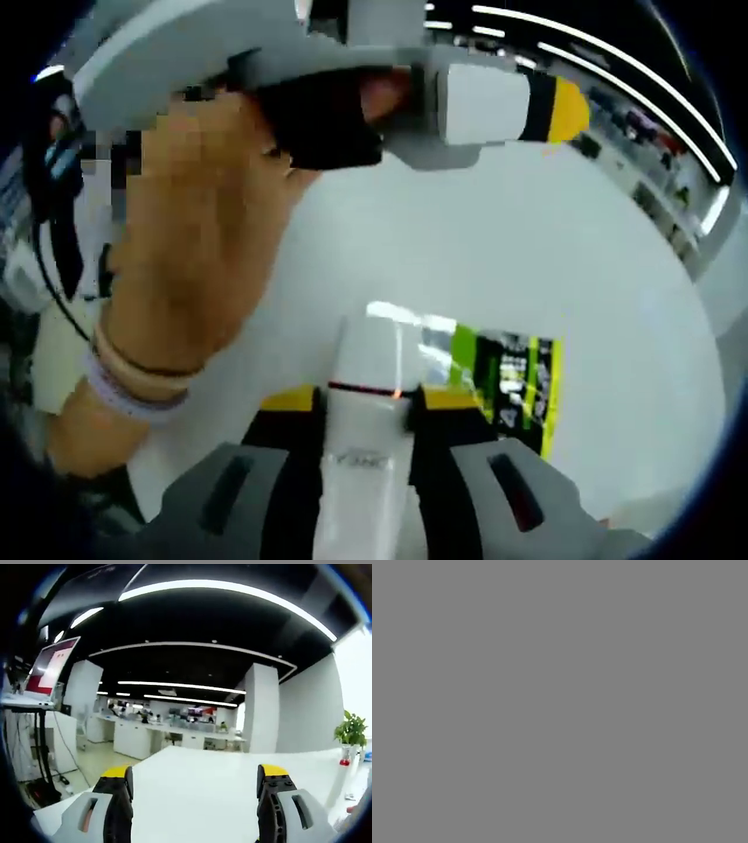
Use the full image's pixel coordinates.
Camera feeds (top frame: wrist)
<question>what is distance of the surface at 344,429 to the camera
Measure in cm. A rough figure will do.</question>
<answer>About 9cm from the camera.</answer>
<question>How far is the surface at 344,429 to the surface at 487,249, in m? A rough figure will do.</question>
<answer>0.20m or so.</answer>
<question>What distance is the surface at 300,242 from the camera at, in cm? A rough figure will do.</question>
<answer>22cm or so.</answer>
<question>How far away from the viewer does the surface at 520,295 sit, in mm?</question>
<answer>The camera is 190mm from the surface at 520,295.</answer>
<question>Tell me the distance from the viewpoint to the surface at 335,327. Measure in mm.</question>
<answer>171mm.</answer>
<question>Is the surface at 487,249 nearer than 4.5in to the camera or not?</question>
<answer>No</answer>
